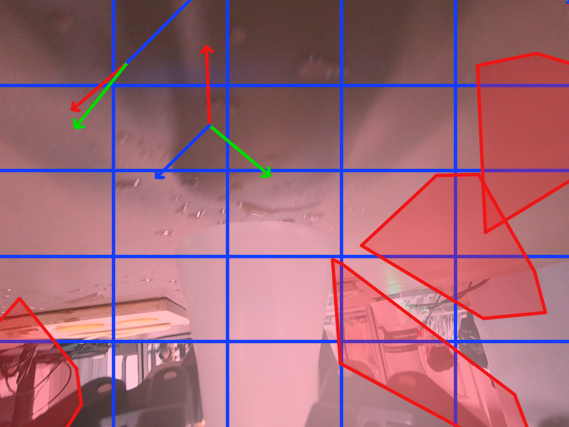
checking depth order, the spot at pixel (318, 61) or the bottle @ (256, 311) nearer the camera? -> The spot at pixel (318, 61), by the look of it.
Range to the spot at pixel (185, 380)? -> 11.2 centimetres.
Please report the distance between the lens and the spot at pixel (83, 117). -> That's 9.4 centimetres.
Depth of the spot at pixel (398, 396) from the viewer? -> Roughly 10.2 centimetres.
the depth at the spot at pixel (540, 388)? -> 156.3 centimetres, roughly.
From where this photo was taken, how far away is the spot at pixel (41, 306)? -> I'd say 37.7 centimetres.
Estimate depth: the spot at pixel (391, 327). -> It's about 114.5 centimetres away.
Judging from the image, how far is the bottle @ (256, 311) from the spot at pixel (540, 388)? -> Looks like 201.4 centimetres.
